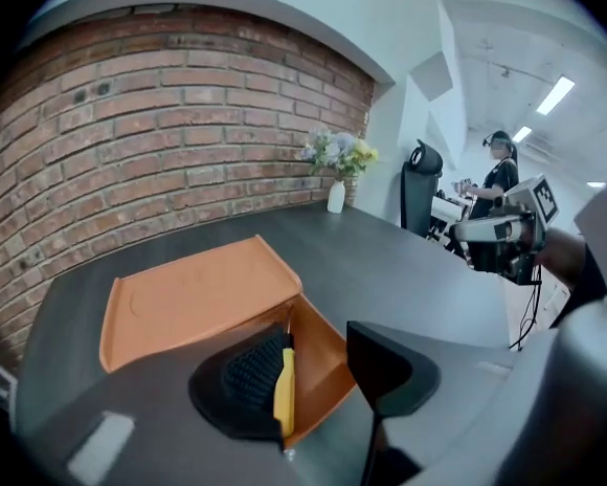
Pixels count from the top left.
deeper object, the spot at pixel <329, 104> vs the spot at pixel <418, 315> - The spot at pixel <329, 104>
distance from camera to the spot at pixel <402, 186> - 655 millimeters
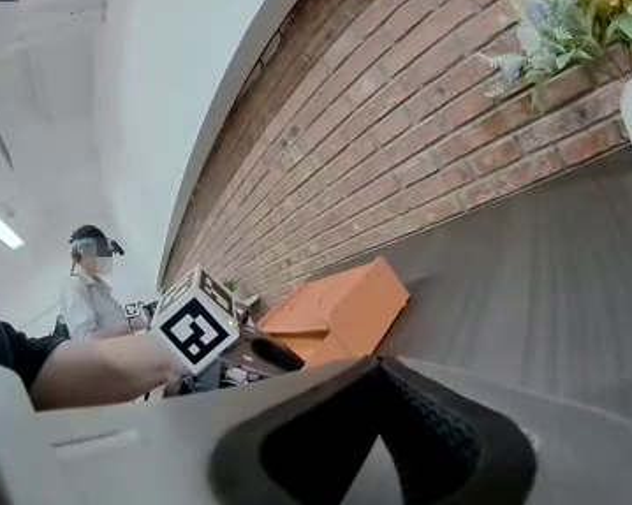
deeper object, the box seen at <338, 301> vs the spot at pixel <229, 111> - The spot at pixel <229, 111>
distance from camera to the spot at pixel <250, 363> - 290 millimeters
